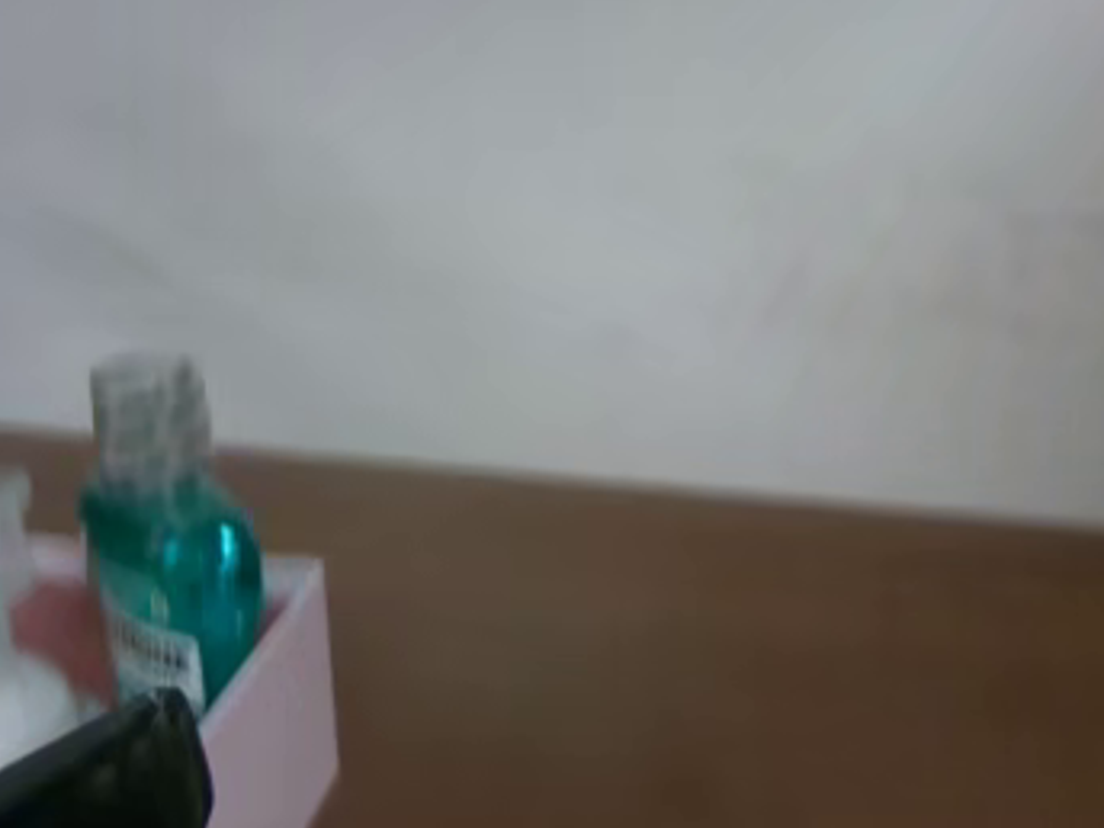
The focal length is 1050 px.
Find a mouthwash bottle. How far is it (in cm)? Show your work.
Pixel: (162, 521)
Edge pixels: (91, 549), (245, 517)
Size in the image = √((245 − 91)² + (549 − 517)²) = 157 px
Actual size ≈ 4.9 cm
Distance from the camera = focal length × actual size / size in the image = 1050 × 4.9 / 157 = 32.8 cm
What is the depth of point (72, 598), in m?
0.375
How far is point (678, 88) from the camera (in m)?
0.581
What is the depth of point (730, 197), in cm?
59.9
